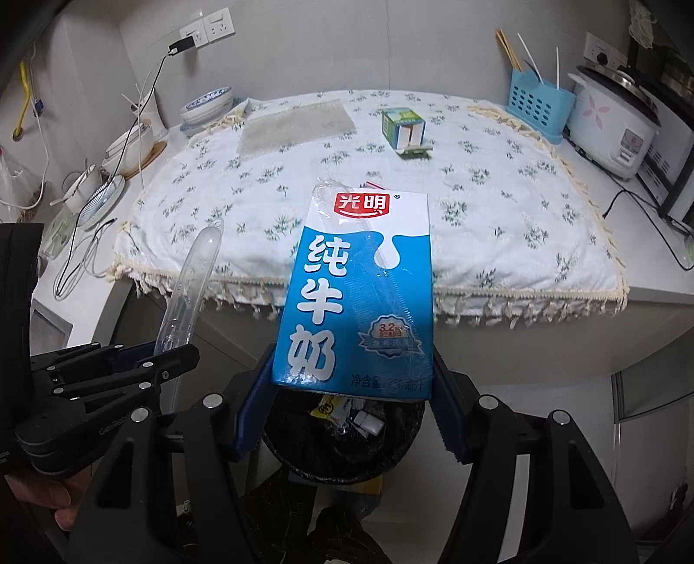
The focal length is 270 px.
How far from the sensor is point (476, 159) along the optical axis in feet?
1.201

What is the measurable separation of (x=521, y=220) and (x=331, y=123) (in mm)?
382

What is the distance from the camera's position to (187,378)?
52.1 centimetres

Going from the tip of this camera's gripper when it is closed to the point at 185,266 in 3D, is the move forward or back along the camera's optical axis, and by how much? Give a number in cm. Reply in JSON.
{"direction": "forward", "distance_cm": 5.3}

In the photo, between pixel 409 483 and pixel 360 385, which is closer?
pixel 360 385

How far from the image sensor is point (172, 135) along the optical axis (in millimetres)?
604

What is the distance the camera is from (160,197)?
1.296ft

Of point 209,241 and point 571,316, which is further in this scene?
point 571,316

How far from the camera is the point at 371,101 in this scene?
0.513 metres

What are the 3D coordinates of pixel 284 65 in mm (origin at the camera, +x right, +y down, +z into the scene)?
(-179, -565, 506)

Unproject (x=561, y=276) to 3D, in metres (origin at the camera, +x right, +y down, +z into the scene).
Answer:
(0.243, -0.008, 0.244)

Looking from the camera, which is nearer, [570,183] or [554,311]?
[554,311]

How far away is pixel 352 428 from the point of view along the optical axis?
1.895 ft

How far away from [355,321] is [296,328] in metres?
0.024

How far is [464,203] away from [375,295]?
0.862ft

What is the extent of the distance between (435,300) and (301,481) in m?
0.588

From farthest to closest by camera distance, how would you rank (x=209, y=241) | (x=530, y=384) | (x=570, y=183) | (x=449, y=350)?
(x=530, y=384)
(x=449, y=350)
(x=570, y=183)
(x=209, y=241)

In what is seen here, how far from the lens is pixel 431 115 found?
461mm

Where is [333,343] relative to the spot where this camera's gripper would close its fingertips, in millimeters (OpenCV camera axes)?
(-9, -13, -27)

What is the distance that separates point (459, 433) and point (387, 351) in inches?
1.70

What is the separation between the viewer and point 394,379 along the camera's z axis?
0.095m

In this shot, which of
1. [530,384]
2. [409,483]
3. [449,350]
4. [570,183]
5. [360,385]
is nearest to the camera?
[360,385]

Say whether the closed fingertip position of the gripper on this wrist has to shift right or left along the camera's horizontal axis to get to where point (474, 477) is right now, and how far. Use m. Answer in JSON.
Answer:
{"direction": "right", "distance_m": 0.028}

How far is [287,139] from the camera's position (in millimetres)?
434

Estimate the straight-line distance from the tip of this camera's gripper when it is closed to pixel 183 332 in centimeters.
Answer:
13.0

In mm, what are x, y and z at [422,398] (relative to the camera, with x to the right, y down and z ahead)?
(26, 43, 91)

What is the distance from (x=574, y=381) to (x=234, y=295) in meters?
1.331
